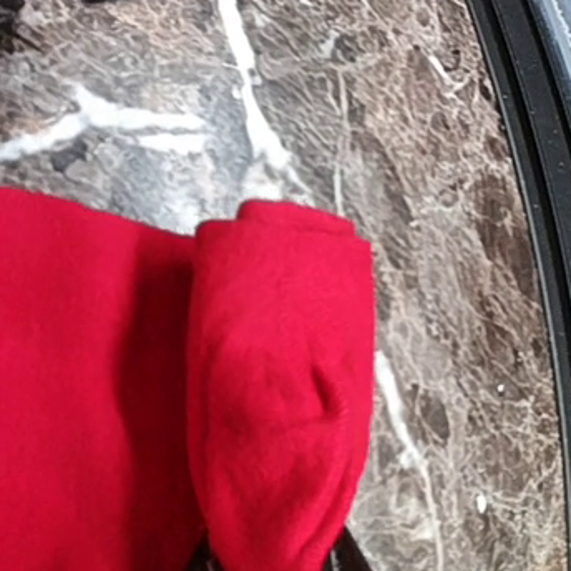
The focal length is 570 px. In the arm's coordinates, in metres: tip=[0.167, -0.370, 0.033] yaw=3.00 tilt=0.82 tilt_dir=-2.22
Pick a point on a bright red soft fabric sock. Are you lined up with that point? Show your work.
Bright red soft fabric sock: at (283, 284)
Where the gripper would land if lowered vertically: (228, 520)
Gap right in the image ≈ -0.003 m
Gap up in the image ≈ 0.044 m
Image right, in the arm's axes = (cos(yaw), sin(yaw)) = (cos(3.00), sin(3.00)) = (-0.990, 0.141)
Image up, in the arm's axes = (-sin(yaw), cos(yaw)) = (-0.141, -0.990)
Move = gap right × image right + gap up × image up = -0.003 × (-0.990, 0.141) + 0.044 × (-0.141, -0.990) = (-0.003, -0.044) m
Goal = tip + move = (0.167, -0.370) + (-0.003, -0.044) = (0.164, -0.414) m
Distance to move = √((-0.003)² + (-0.044)²) = 0.044 m
Lined up (within 0.02 m)? 0.044 ≥ 0.02, so no
